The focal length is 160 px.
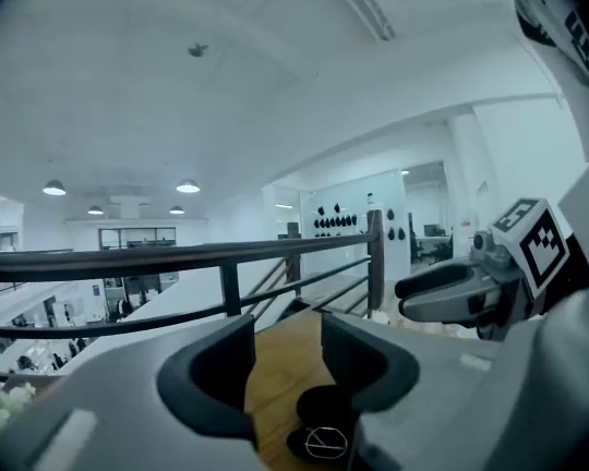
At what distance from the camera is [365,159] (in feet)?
11.457

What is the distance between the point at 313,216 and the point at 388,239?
2.135 metres

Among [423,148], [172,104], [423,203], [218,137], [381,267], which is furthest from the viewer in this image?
[423,203]

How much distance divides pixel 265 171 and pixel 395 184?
2735 millimetres

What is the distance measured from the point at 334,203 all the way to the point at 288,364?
4199mm

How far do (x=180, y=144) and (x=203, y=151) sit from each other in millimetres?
577

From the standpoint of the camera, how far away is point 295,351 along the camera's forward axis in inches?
14.97

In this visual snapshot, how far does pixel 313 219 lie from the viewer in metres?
4.693

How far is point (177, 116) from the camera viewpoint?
2196mm

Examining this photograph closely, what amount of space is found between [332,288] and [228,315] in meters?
2.900

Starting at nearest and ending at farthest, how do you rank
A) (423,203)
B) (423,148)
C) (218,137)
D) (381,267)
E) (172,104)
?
(381,267) < (172,104) < (423,148) < (218,137) < (423,203)

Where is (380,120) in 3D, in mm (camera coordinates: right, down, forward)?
(950, -1254, 1476)

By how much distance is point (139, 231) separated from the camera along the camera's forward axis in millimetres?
4475

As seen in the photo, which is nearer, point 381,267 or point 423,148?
point 381,267

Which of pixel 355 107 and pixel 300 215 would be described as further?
pixel 300 215

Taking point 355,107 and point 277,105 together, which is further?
point 277,105

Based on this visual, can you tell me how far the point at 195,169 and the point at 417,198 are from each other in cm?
604.2

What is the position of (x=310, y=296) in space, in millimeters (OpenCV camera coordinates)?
(285, 1073, 2809)

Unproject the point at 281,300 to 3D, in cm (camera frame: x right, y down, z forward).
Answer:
(-19.6, 104.7, 253.5)

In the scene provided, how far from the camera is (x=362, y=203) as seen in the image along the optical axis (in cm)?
371.5

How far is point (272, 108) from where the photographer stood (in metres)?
2.678

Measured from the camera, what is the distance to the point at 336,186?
13.573ft

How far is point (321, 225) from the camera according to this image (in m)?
4.484
